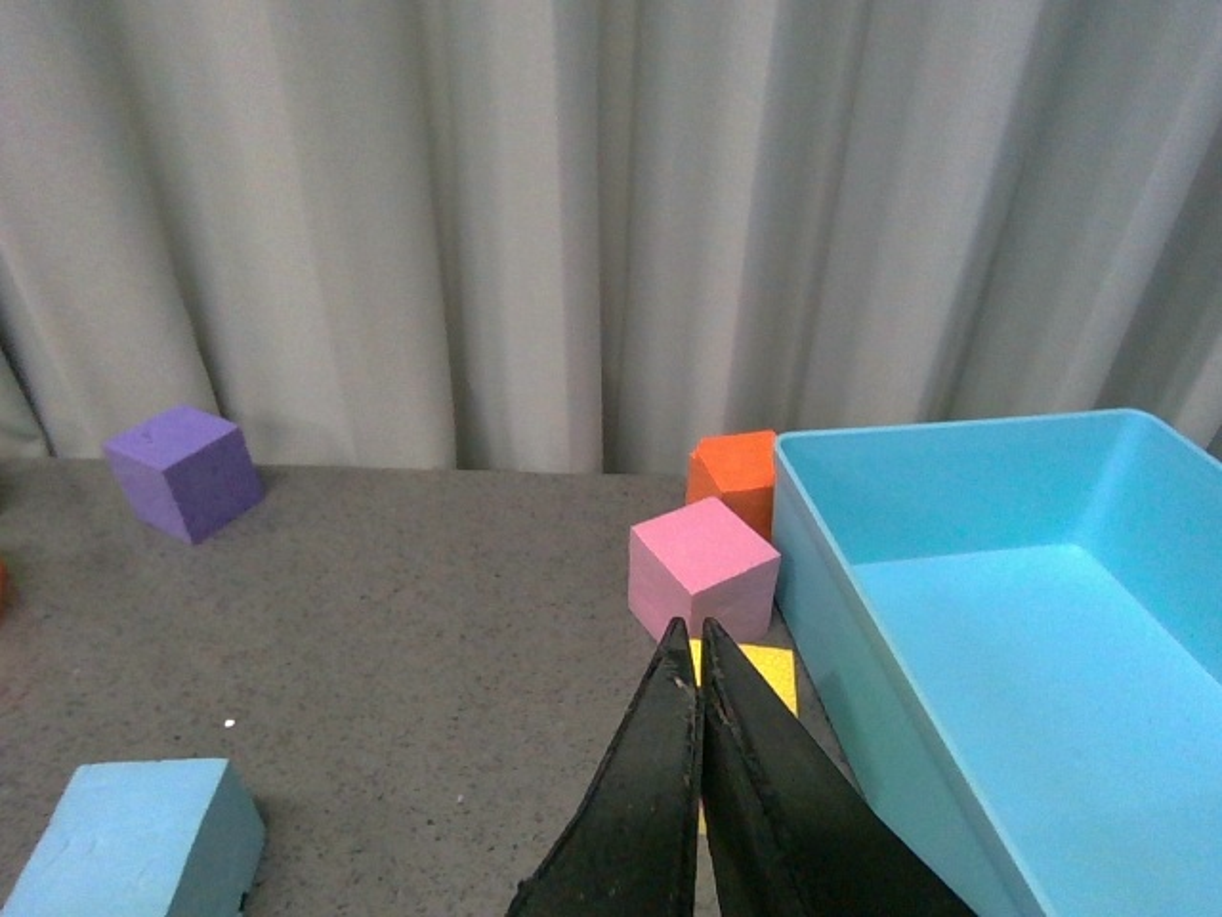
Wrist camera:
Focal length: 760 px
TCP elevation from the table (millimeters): 241
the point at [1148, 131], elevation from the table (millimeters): 235
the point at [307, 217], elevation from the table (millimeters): 189
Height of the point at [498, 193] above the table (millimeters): 198
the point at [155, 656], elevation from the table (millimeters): 0
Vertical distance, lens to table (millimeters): 315
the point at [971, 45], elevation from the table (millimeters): 279
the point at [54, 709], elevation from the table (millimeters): 0
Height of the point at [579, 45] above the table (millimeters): 278
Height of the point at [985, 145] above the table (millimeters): 229
